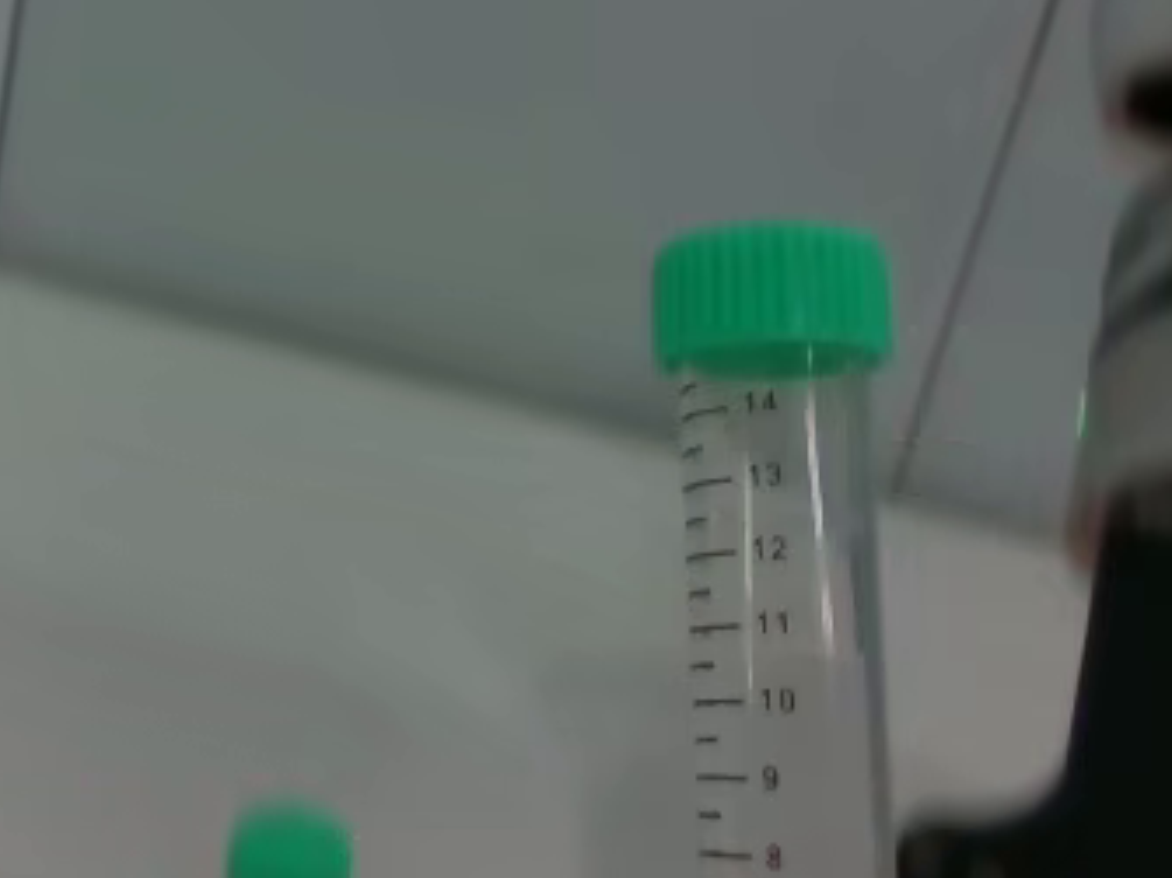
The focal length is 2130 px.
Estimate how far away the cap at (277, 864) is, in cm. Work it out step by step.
True size ≈ 2.0 cm
Edge pixels: (229, 864), (351, 864)
Size in the image = 351 − 229 = 122 px
Depth = focal length × true size / size in the image = 2130 × 2.0 / 122 = 34.9 cm
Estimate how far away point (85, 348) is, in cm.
81.6
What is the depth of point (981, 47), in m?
0.773
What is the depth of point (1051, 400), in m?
0.811
